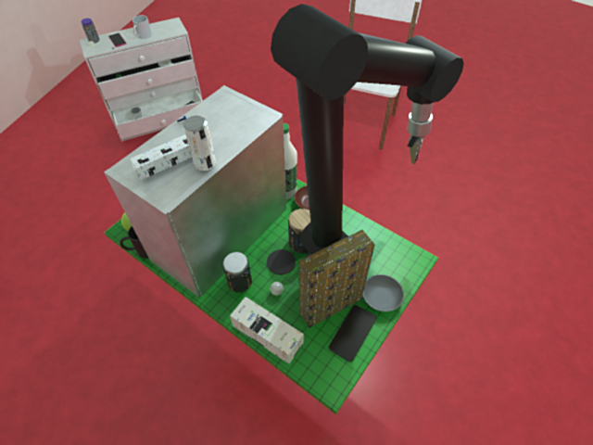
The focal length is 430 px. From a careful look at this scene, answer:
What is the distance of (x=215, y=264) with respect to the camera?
1280 millimetres

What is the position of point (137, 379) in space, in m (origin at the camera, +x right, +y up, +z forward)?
(-0.747, -0.738, 2.023)

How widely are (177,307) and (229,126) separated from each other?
136.8 cm

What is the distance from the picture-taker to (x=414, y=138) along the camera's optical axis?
3.758ft

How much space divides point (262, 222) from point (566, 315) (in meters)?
1.759

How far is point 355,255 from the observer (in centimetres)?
104.8

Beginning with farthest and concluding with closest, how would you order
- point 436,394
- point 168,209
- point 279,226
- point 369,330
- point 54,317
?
point 54,317
point 436,394
point 279,226
point 369,330
point 168,209

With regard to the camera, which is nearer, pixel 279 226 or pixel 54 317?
pixel 279 226

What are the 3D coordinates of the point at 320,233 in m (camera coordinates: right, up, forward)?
(0.061, -0.027, 1.108)

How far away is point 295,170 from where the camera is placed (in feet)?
4.734

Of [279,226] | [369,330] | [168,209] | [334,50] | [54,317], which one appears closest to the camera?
[334,50]

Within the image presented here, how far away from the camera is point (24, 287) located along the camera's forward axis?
231.9cm

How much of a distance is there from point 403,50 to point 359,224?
2.337 ft

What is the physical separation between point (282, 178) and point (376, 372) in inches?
45.80

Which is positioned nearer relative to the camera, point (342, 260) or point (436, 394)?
point (342, 260)

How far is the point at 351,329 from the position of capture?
1.234 metres

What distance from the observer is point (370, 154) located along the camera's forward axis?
9.547ft

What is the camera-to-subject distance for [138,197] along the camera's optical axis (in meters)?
1.021

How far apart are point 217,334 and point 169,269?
0.945m

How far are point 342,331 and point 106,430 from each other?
51.94 inches

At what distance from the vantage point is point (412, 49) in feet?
2.894

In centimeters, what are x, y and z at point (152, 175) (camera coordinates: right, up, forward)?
(-35.1, 11.4, 104.9)
